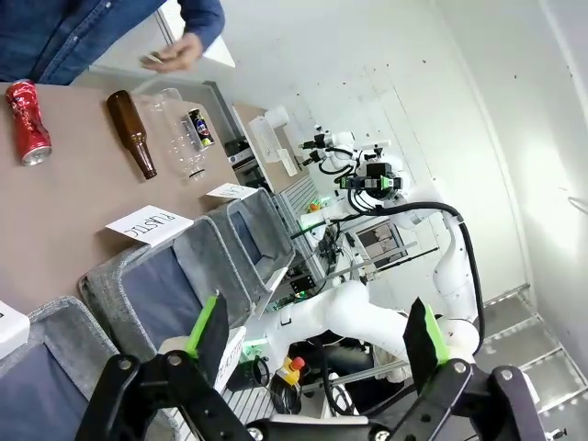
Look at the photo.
1. Checking: how far is the spot at (339, 20) from my camera right now?
A. 9.7 ft
B. 6.1 ft
A
2. Give the depth of the spot at (491, 71) relative to the camera.
A. 3.5 ft
B. 7.7 ft
B
3. What depth would a depth sensor at the camera report for the spot at (454, 179)?
A. 21.0 ft
B. 14.7 ft
C. 10.3 ft
D. 29.9 ft
C
